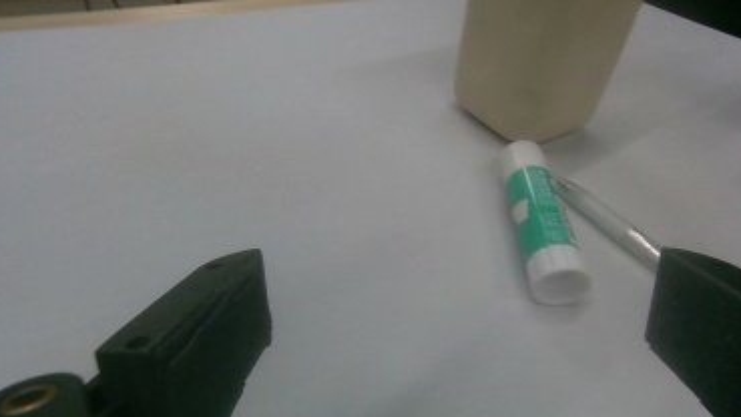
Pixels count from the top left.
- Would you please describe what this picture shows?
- A white tube with a green label lies beside a slim, shiny pen-like object on a pale surface, with a beige container standing behind them.
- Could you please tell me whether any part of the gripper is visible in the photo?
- Yes, its dark fingers are visible.
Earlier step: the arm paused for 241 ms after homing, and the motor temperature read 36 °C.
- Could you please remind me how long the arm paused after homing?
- The arm paused for 241 ms after homing.
